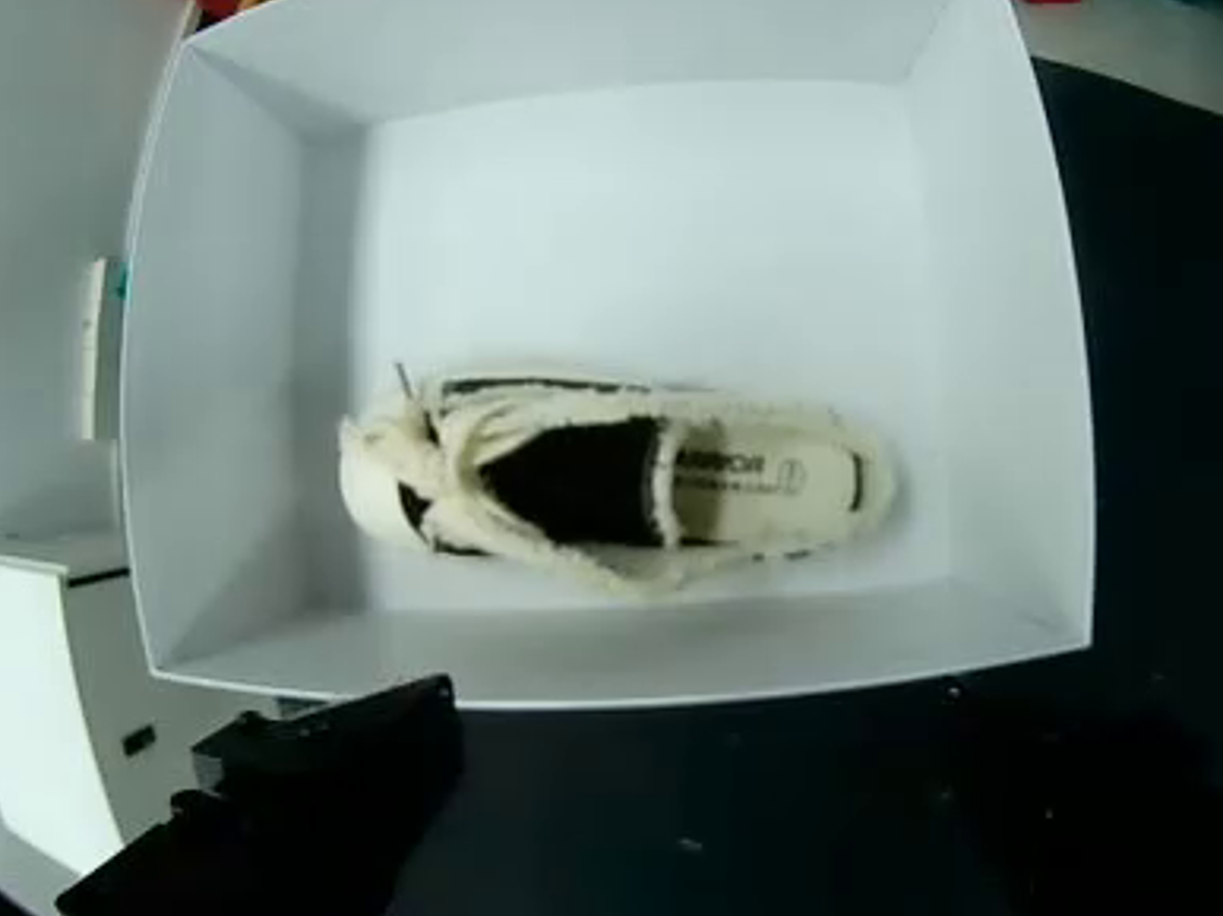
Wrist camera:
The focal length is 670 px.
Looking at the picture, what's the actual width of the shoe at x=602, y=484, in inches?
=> around 3.3 inches
